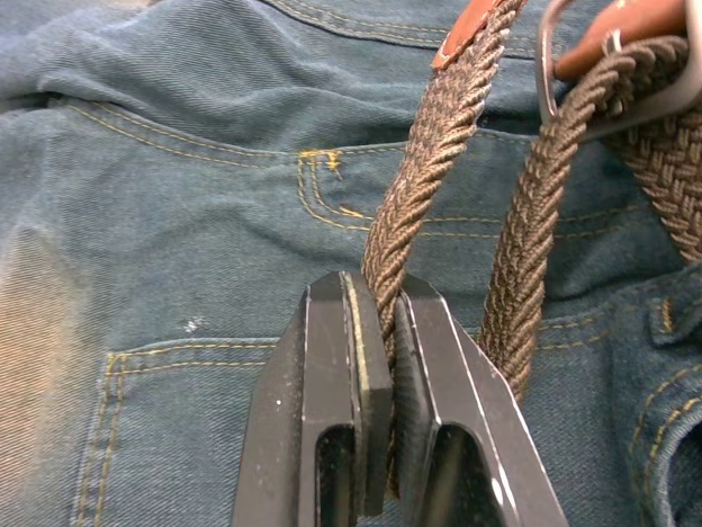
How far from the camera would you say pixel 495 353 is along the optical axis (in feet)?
0.326

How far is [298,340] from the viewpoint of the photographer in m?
0.069

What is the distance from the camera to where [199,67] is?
196 millimetres

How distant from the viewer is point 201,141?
0.617 ft

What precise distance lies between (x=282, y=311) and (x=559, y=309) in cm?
8.5

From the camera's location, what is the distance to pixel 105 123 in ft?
0.671

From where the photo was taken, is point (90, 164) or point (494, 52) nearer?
point (494, 52)

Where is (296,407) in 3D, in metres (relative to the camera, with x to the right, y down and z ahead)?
(-0.008, 0.020, 0.061)

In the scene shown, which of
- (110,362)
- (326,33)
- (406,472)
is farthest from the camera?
(326,33)

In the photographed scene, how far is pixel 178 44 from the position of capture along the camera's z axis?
195mm

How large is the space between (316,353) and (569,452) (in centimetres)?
7.9

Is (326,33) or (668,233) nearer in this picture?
(668,233)

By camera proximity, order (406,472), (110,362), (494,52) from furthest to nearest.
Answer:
(110,362), (494,52), (406,472)

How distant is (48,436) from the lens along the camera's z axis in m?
0.147

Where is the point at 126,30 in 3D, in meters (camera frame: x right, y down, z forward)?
(-0.104, -0.108, 0.201)

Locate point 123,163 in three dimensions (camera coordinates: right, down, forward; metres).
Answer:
(-0.102, -0.045, 0.196)

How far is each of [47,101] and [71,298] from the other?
0.366ft

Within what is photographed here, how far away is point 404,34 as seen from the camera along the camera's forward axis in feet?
0.622

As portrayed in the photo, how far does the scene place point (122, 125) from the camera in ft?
0.662

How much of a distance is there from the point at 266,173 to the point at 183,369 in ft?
0.259

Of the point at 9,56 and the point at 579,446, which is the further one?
the point at 9,56

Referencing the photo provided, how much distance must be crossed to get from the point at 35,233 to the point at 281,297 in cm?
12.7
